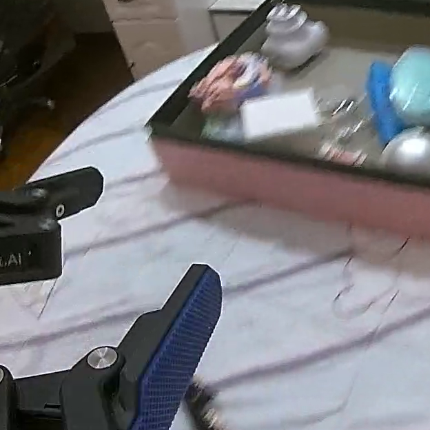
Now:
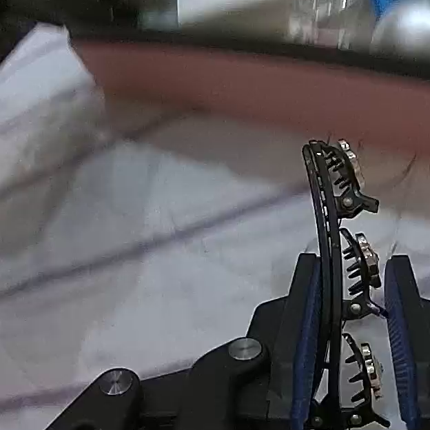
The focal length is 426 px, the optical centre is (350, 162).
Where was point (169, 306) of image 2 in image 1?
[238, 334]
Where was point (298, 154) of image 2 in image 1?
[326, 234]
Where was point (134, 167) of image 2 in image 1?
[205, 239]
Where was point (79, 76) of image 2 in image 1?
[150, 163]
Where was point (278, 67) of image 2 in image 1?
[320, 177]
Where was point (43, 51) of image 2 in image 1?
[113, 136]
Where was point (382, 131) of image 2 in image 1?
[387, 220]
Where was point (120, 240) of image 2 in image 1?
hidden
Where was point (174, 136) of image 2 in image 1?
[235, 218]
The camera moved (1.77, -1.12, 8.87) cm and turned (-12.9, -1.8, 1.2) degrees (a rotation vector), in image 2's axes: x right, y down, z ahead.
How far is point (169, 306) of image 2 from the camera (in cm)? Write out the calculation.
In image 1: (238, 334)
Lens distortion: too large to triangulate
Estimated depth ≈ 15.4 cm
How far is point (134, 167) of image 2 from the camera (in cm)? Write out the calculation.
In image 1: (205, 239)
Lens distortion: too large to triangulate
Estimated depth ≈ 19.2 cm
